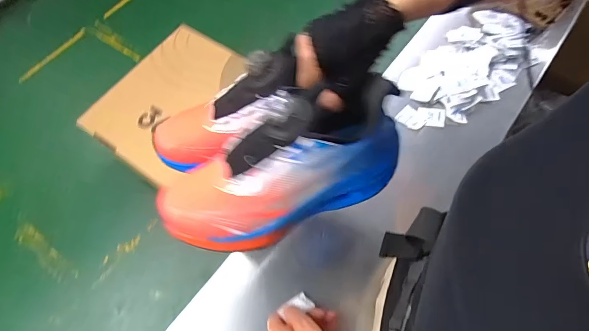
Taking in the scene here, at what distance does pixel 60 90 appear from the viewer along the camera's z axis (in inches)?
27.23

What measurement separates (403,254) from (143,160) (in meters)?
0.367

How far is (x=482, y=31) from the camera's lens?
0.665m

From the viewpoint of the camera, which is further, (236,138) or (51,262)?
(51,262)

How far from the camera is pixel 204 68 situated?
0.567m

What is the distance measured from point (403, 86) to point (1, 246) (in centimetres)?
78.5

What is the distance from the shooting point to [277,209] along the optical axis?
12.69 inches

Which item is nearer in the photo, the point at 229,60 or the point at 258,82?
the point at 258,82

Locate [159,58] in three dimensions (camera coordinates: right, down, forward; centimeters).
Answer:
(-22.2, -17.8, 56.8)

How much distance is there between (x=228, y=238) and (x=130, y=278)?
300 millimetres

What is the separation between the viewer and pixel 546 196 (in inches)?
9.60

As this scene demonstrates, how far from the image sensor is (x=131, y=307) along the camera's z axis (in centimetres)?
51.4

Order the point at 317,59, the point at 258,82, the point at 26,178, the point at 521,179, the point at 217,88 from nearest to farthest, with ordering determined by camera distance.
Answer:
1. the point at 521,179
2. the point at 317,59
3. the point at 258,82
4. the point at 217,88
5. the point at 26,178

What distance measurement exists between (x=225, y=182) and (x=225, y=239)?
55 mm

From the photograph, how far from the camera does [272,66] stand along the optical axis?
33.6cm

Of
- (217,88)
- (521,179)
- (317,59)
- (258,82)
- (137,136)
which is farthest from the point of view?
(217,88)

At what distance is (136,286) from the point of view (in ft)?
1.729

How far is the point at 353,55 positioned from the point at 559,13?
23.55 inches

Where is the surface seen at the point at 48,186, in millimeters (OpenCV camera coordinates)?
(-459, 40, 642)

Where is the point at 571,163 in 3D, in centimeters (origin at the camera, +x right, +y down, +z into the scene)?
(19.1, -0.1, 23.8)

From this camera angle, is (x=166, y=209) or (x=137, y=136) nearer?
(x=166, y=209)

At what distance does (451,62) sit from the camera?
62.9 centimetres

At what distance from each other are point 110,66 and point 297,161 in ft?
2.030
